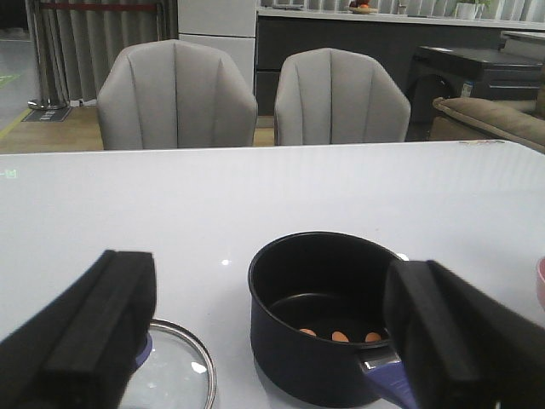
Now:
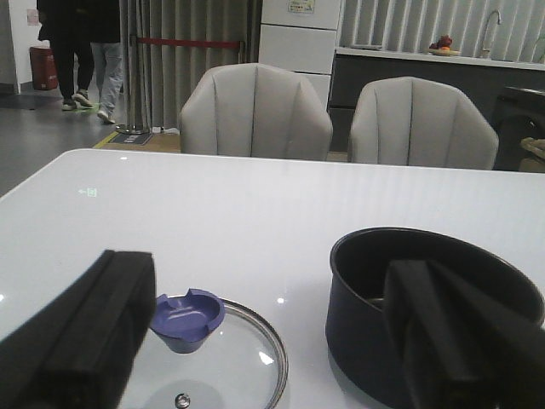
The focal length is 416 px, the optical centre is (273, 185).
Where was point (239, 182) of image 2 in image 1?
[164, 180]
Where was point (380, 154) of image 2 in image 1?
[304, 128]
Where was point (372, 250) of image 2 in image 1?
[288, 255]
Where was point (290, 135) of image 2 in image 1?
[216, 115]
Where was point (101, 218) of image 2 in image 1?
[21, 240]
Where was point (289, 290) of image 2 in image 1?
[215, 296]
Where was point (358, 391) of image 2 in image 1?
[278, 389]
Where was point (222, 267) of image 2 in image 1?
hidden
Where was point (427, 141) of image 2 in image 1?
[348, 111]
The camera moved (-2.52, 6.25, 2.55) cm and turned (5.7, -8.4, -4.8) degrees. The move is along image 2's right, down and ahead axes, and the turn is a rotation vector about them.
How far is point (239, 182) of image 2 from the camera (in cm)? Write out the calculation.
Same point in image 1: (164, 180)
Lens distortion: small
Corrected for the turn = (164, 180) rotated by (-5.7, 8.4, 4.8) degrees = (226, 215)
Shift in y = 215 - 182 = 33 px
Pixels from centre = 215 - 185 = 30 px
Depth = (focal length * move down - pixels from centre * move ahead) / shift = (416 * 6.25 - 30 * 2.55) / 33 = (2600 - 76.5) / 33 = 2523.5 / 33 = 76.5 cm
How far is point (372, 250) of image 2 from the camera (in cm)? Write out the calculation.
Same point in image 1: (288, 255)
Lens distortion: small
Corrected for the turn = (288, 255) rotated by (-5.7, 8.4, 4.8) degrees = (343, 304)
Shift in y = 304 - 250 = 54 px
Pixels from centre = 304 - 185 = 119 px
Depth = (focal length * move down - pixels from centre * move ahead) / shift = (416 * 6.25 - 119 * 2.55) / 54 = (2600 - 303.45) / 54 = 2296.55 / 54 = 42.5 cm
